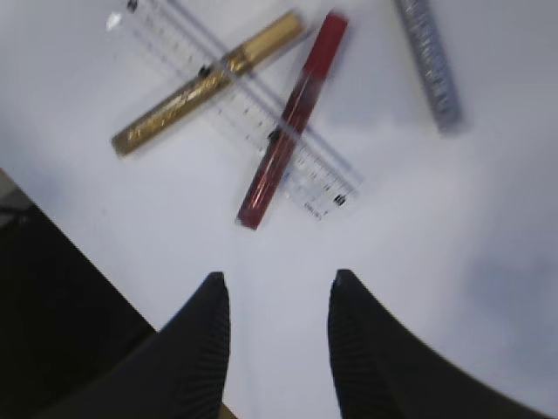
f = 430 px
> From this vantage point, how far off is the silver glue pen?
~21.5 cm
> Give the pixel coordinates of a gold glue pen.
(205,83)
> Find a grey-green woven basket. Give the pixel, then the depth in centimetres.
The camera can't see the grey-green woven basket from here.
